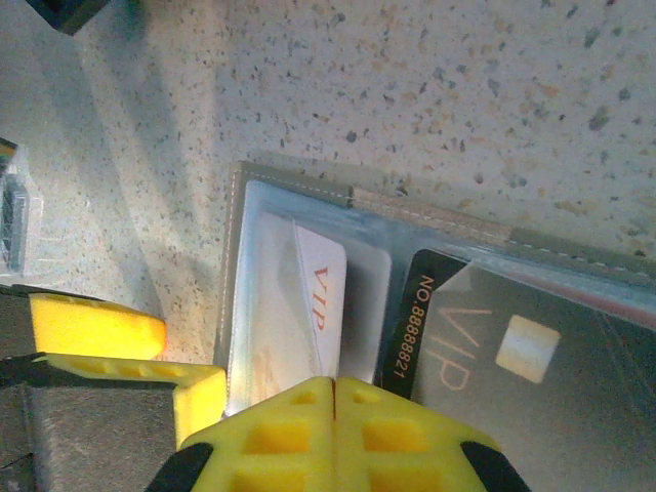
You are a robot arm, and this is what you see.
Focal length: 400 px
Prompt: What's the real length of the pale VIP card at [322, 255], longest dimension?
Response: around 3.8 cm

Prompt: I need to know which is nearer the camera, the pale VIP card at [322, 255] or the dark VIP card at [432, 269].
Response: the dark VIP card

